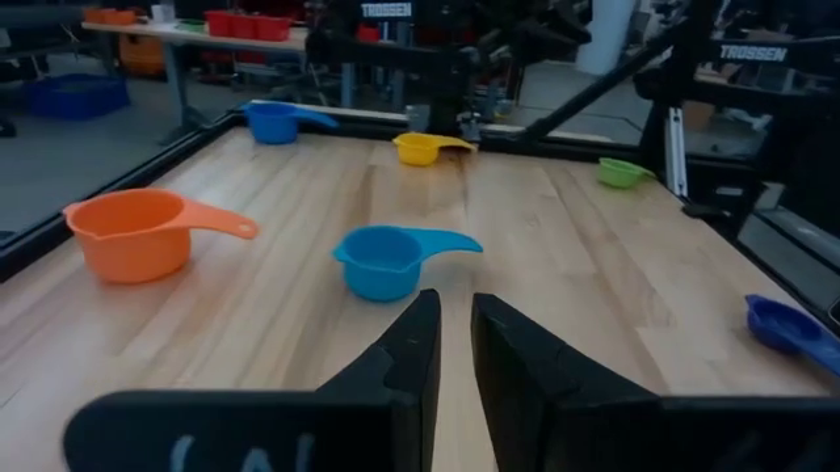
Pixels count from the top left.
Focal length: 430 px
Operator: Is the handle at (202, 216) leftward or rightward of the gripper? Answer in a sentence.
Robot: Compared with the jaws, the handle at (202, 216) is off to the left.
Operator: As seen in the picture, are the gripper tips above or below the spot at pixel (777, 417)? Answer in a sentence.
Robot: In the picture, the gripper tips are above the spot at pixel (777, 417).
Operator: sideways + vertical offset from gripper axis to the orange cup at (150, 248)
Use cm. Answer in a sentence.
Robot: The alignment correction needed for the orange cup at (150, 248) in the gripper frame is 23.1 centimetres left and 6.7 centimetres down.
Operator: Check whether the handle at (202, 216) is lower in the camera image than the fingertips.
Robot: No.
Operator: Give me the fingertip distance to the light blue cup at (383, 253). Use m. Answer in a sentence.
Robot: The separation between the fingertips and the light blue cup at (383, 253) measures 0.285 metres.
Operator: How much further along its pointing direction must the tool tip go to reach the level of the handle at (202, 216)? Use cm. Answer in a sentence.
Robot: Looking down the gripper's axis, the fingertips are behind the handle at (202, 216) by 25.0 centimetres.
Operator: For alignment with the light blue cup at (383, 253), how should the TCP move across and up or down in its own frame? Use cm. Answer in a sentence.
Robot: Aligning the claw with the light blue cup at (383, 253) in the gripper's frame takes 4.7 centimetres left and 9.0 centimetres down.
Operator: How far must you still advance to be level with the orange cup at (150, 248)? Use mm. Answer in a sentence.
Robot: Along the tool axis, the orange cup at (150, 248) sits beyond the tool tip by 220 millimetres.
